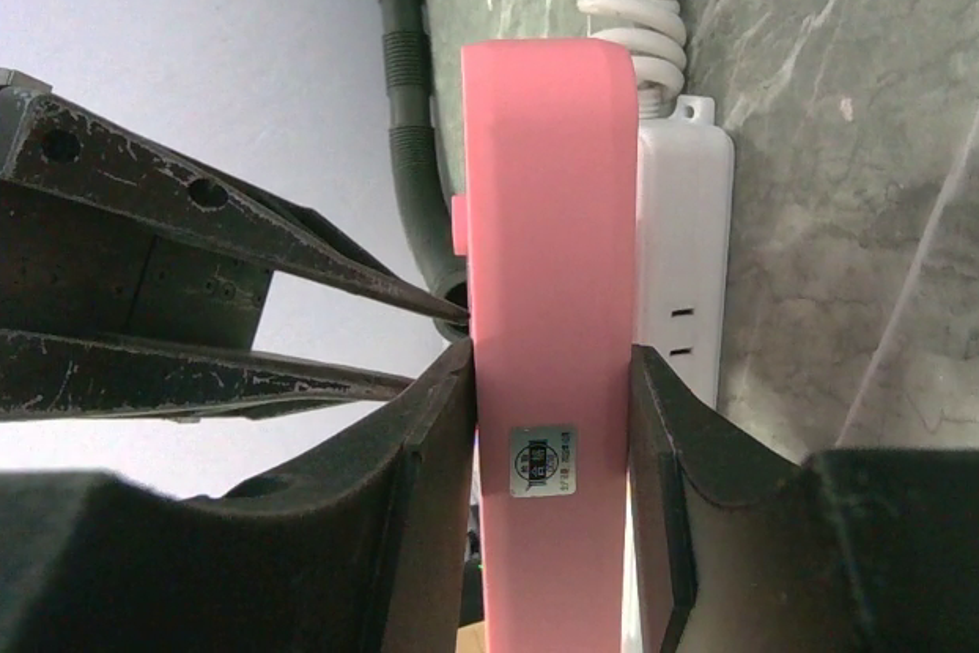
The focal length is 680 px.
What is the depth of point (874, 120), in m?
0.151
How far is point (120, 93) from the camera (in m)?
0.675
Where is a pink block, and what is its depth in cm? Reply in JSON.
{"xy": [543, 211], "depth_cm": 12.0}
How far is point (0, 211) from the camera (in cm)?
15.6
